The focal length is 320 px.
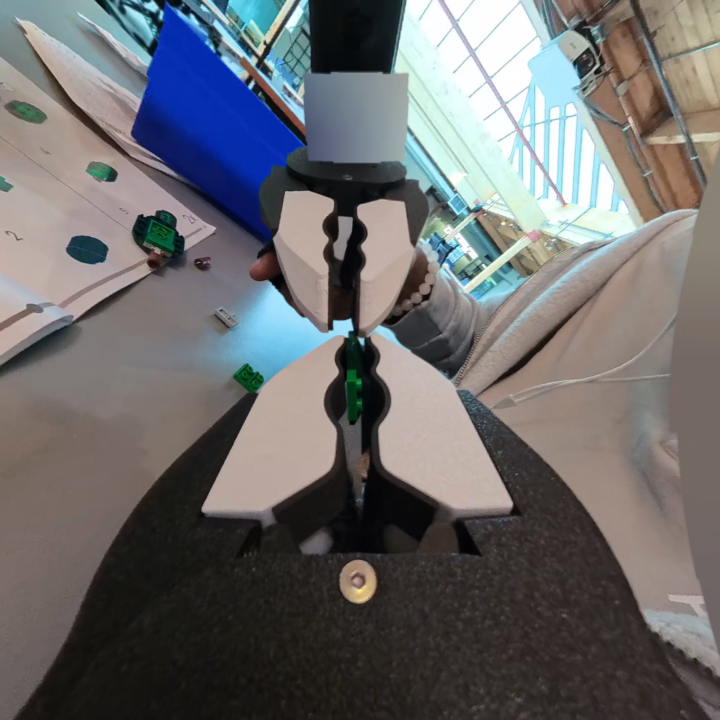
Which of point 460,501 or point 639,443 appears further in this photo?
point 639,443

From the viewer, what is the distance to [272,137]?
306 mm

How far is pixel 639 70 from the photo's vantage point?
118.79 inches

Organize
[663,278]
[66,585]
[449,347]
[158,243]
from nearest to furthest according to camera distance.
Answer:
[66,585]
[158,243]
[663,278]
[449,347]

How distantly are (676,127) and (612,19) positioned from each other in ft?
3.771

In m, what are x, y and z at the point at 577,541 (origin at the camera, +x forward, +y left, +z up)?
(0.058, -0.040, -0.033)

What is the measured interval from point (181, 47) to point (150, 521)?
356 mm

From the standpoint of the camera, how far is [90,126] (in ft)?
0.864

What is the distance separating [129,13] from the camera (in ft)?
8.322

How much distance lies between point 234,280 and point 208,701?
10.92 inches

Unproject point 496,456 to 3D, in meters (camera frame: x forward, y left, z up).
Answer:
(0.075, -0.032, -0.023)

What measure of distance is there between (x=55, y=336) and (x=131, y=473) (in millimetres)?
70

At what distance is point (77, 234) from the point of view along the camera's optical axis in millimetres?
178

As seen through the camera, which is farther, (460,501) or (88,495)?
(88,495)

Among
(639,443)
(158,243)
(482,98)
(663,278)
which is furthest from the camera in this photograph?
(482,98)

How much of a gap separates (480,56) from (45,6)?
5.562 m

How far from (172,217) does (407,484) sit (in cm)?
29.8

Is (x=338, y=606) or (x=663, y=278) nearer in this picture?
(x=338, y=606)

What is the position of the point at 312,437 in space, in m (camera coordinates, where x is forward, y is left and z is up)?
(0.080, 0.012, -0.019)

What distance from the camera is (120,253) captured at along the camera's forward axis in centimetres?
19.4

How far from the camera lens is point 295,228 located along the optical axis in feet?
0.482

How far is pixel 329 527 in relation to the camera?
0.576ft

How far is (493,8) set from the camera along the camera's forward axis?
368.6 cm
